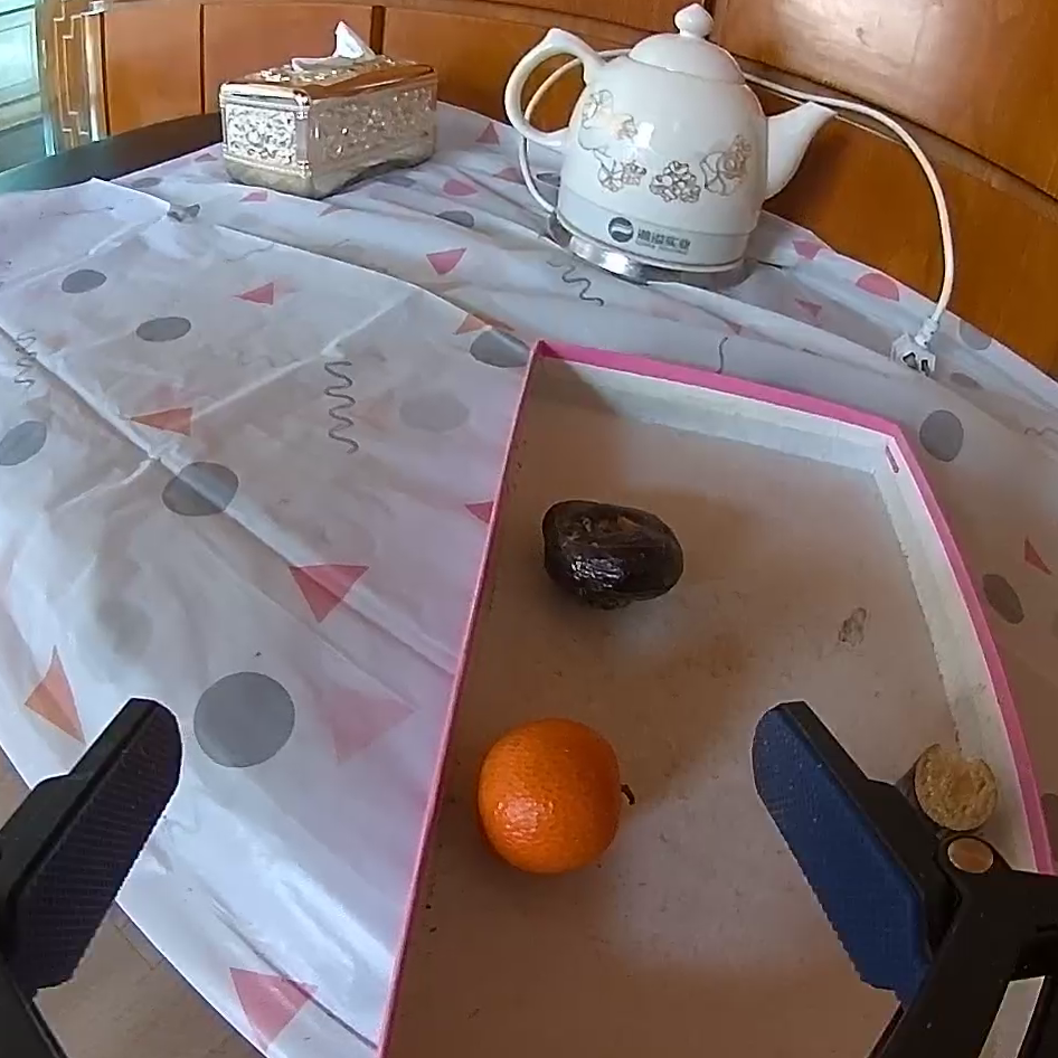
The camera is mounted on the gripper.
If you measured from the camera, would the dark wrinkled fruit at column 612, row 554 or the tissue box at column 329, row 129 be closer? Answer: dark wrinkled fruit
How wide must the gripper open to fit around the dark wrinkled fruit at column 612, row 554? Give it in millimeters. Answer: 45
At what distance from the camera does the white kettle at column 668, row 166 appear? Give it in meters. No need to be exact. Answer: 0.39
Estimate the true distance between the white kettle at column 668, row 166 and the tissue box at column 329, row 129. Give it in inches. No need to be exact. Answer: 11
